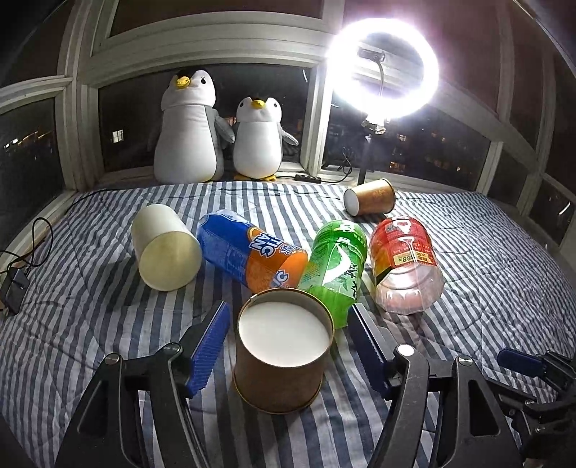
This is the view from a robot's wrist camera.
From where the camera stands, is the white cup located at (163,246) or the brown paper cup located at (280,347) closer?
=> brown paper cup
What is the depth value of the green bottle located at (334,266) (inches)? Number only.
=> 7.7
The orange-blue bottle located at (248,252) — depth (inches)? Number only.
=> 8.0
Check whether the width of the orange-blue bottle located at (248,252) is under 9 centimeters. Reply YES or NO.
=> YES.
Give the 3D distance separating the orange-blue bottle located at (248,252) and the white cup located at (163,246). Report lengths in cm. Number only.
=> 8.5
